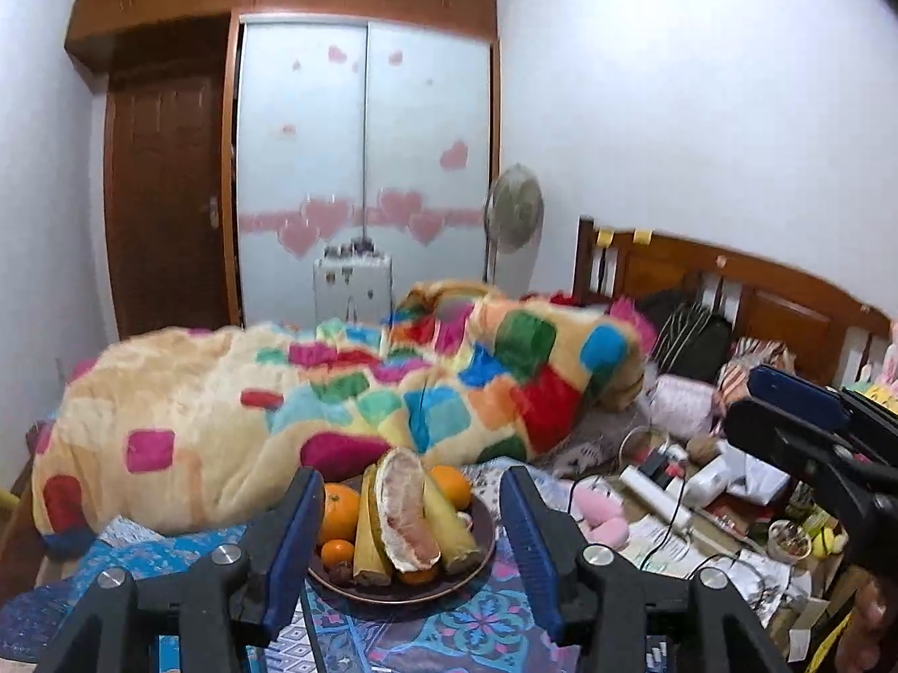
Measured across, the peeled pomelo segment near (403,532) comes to 0.047 m.
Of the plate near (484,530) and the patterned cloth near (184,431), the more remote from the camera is the patterned cloth.
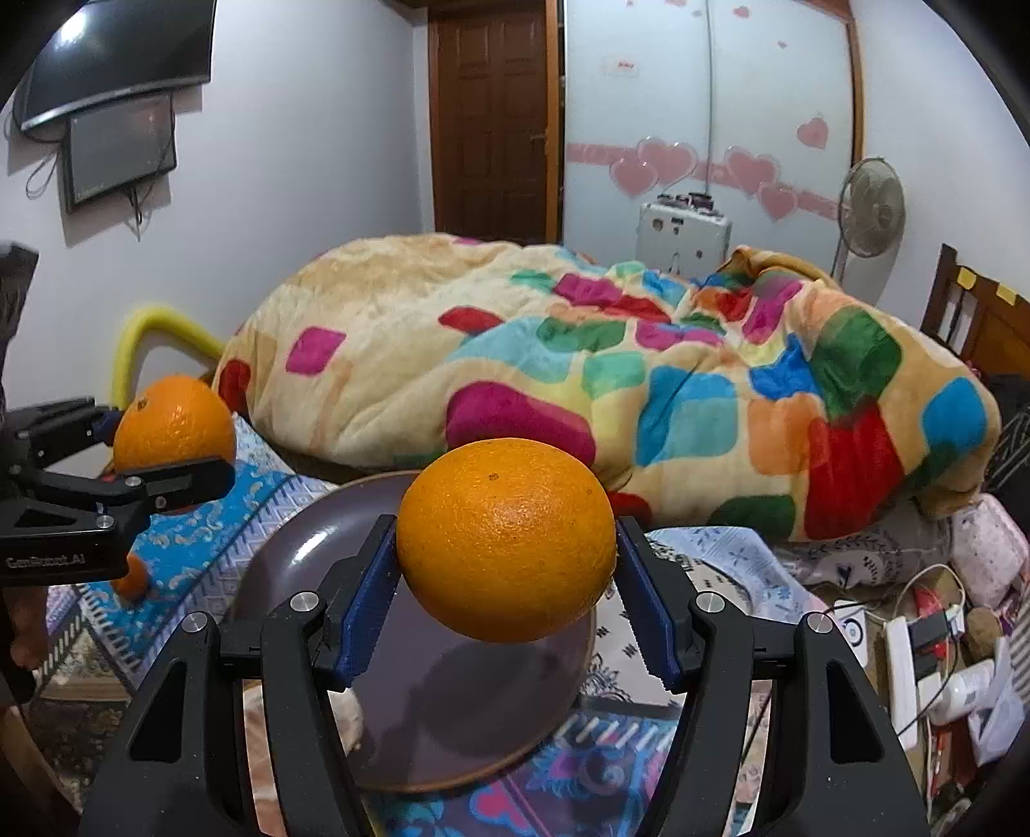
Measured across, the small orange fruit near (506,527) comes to 0.057 m.
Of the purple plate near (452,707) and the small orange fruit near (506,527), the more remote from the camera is the purple plate.
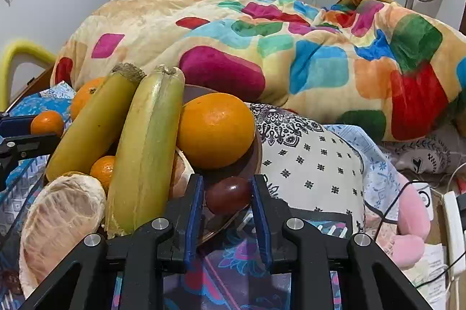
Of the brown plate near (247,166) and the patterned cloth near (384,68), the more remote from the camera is the patterned cloth.
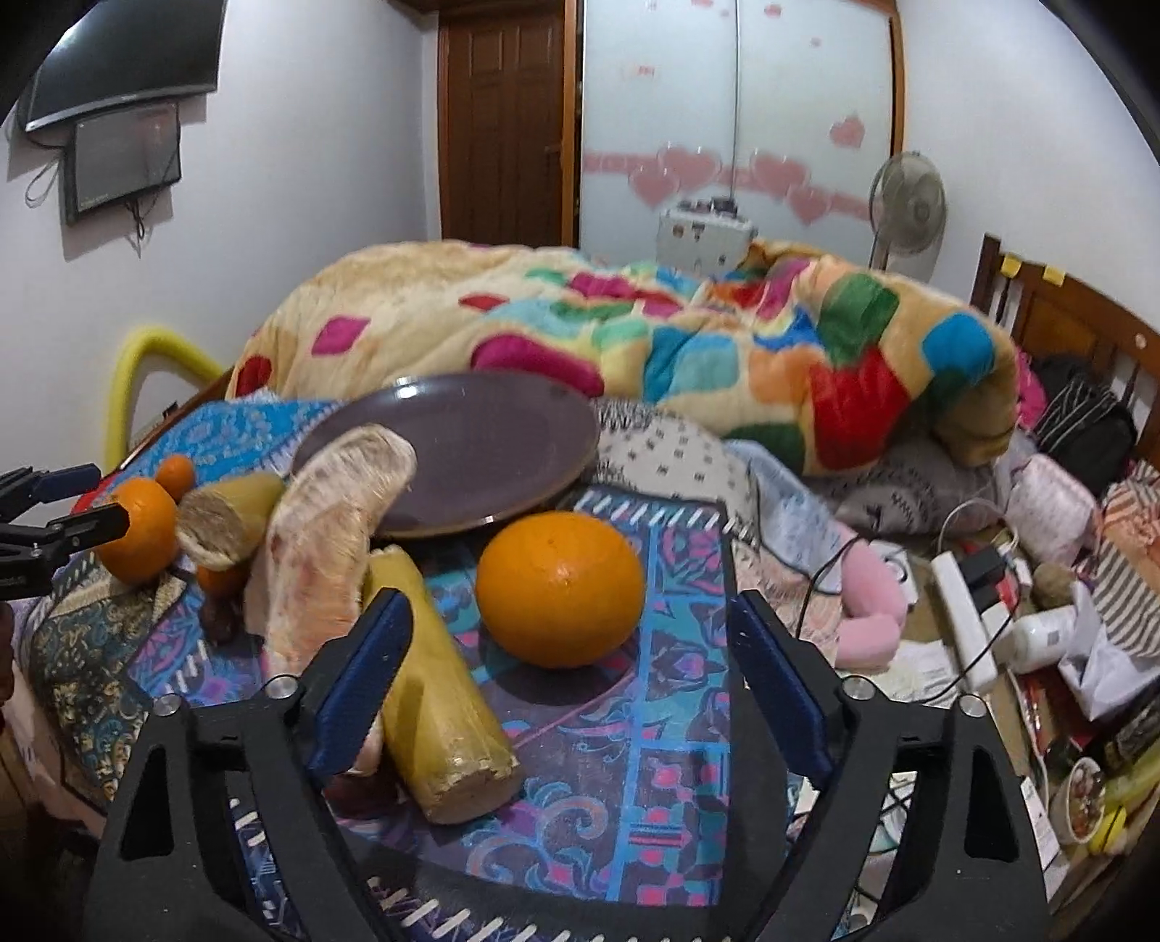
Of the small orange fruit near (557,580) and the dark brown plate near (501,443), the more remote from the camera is the dark brown plate.
